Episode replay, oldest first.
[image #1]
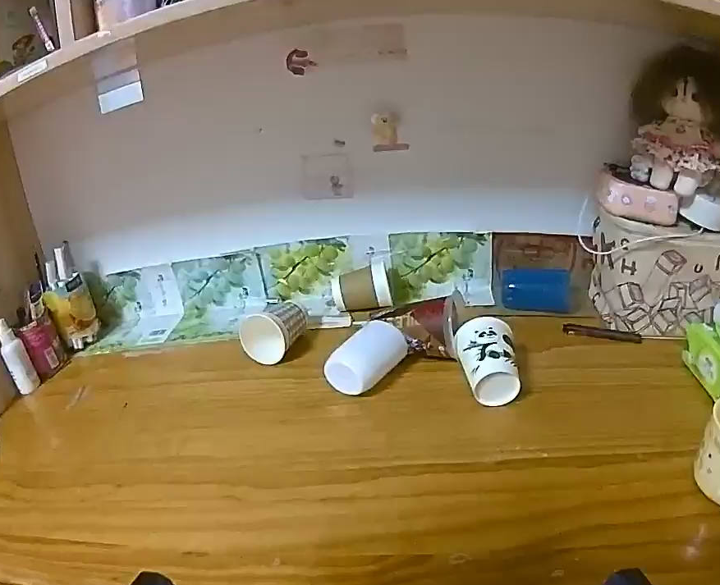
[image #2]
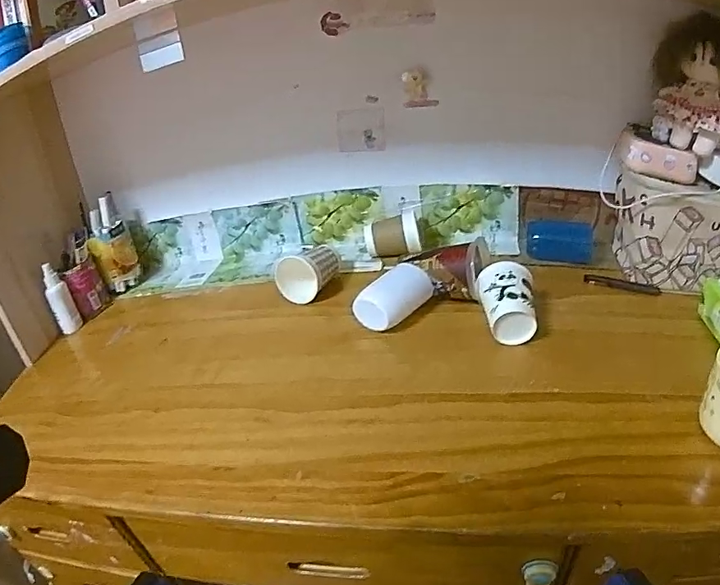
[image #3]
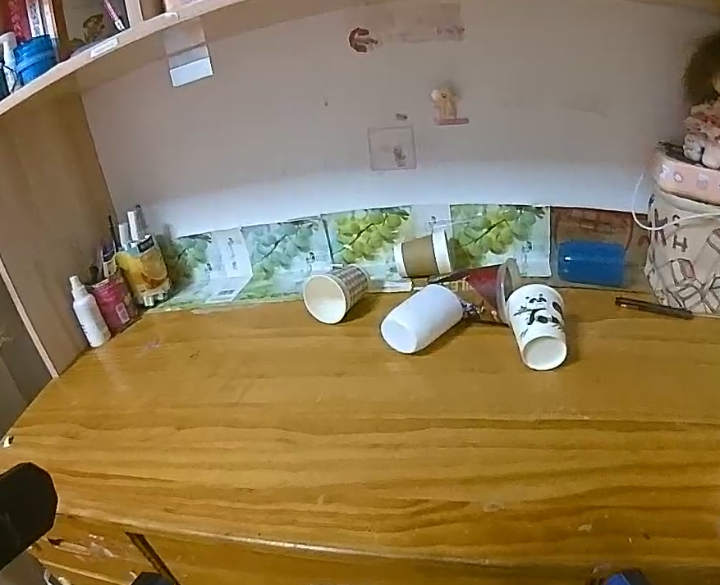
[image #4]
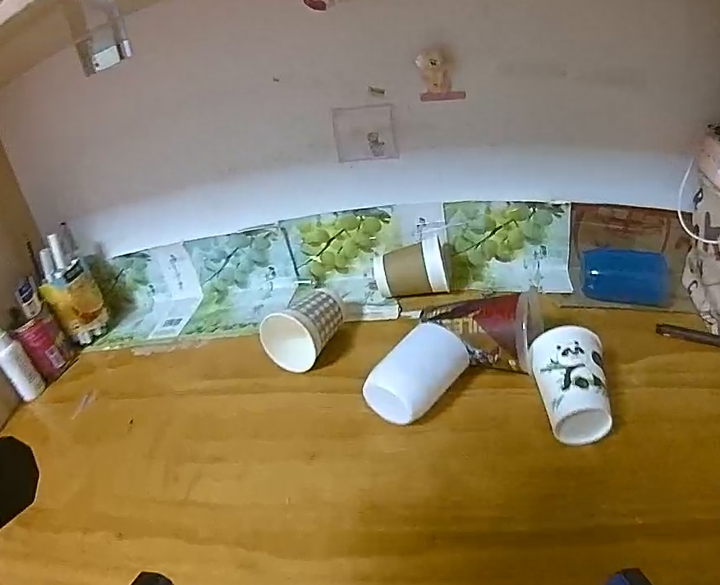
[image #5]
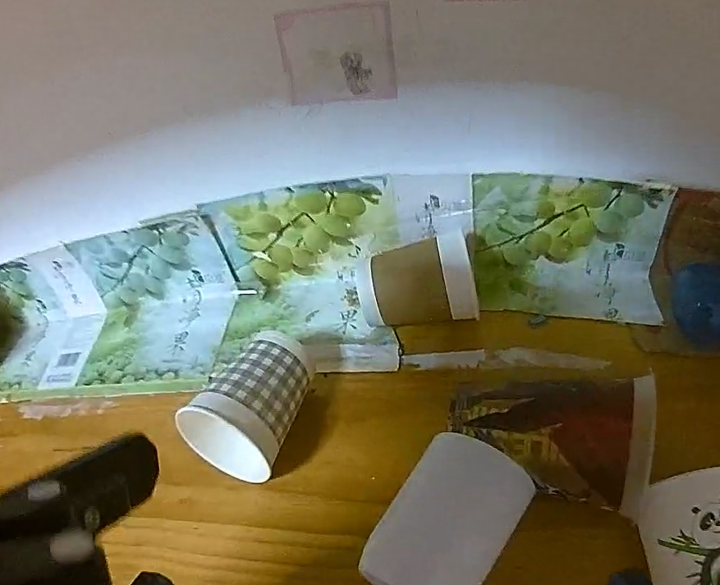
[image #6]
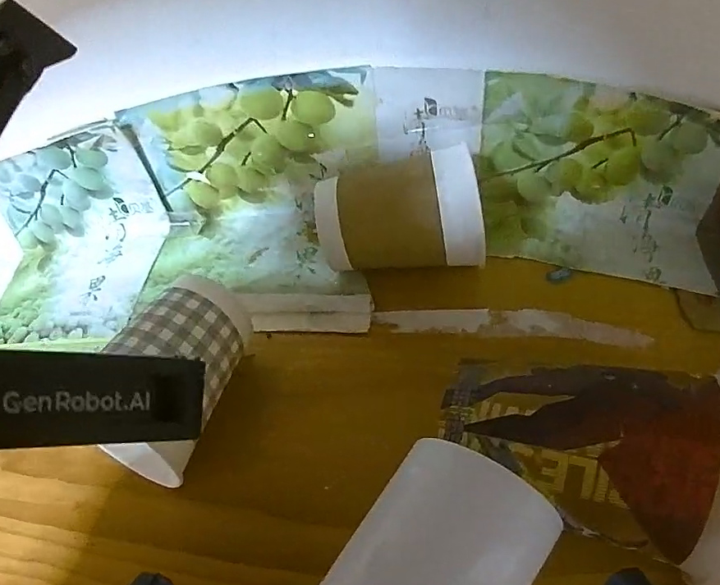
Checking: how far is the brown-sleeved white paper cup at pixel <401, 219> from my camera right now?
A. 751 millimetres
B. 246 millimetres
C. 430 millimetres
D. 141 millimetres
B. 246 millimetres
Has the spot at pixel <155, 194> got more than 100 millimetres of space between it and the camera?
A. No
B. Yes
B. Yes
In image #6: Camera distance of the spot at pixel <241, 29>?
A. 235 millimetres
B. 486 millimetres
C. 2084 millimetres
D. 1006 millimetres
A. 235 millimetres
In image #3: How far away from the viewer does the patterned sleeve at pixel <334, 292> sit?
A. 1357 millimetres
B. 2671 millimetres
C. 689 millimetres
C. 689 millimetres
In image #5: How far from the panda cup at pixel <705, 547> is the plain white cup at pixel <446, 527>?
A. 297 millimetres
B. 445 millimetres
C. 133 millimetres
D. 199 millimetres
C. 133 millimetres
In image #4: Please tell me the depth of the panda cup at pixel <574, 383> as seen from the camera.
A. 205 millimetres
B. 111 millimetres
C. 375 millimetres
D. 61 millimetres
C. 375 millimetres
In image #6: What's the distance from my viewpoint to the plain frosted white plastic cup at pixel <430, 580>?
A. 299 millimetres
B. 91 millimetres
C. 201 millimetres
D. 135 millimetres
D. 135 millimetres
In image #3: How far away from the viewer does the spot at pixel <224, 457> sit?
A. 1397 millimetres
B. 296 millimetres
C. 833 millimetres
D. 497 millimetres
D. 497 millimetres
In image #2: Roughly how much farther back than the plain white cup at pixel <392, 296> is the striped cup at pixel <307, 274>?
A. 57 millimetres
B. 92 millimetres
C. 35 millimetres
B. 92 millimetres
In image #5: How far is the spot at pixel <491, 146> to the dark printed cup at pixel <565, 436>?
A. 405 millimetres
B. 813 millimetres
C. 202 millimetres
C. 202 millimetres
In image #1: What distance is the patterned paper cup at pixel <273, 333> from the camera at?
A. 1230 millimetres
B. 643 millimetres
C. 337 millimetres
B. 643 millimetres
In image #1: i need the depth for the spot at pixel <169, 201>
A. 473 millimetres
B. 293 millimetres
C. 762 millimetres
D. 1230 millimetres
C. 762 millimetres
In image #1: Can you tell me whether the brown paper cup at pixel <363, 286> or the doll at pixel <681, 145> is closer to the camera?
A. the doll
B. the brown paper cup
A. the doll
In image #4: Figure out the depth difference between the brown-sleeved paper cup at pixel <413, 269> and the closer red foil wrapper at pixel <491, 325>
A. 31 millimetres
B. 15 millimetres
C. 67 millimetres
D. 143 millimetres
D. 143 millimetres
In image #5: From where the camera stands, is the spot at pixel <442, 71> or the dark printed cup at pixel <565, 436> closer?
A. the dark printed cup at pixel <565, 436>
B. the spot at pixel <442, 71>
A. the dark printed cup at pixel <565, 436>
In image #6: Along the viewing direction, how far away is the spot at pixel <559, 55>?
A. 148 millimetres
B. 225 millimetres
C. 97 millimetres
B. 225 millimetres
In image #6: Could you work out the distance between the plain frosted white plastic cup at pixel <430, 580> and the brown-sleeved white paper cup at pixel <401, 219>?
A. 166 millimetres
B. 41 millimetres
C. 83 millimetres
A. 166 millimetres
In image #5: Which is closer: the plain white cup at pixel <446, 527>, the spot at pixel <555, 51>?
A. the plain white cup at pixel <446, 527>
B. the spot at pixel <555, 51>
A. the plain white cup at pixel <446, 527>
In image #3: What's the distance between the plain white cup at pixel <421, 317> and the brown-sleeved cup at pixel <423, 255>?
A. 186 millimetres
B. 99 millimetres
A. 186 millimetres
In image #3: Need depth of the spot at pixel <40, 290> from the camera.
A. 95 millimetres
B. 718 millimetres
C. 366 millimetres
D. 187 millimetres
B. 718 millimetres
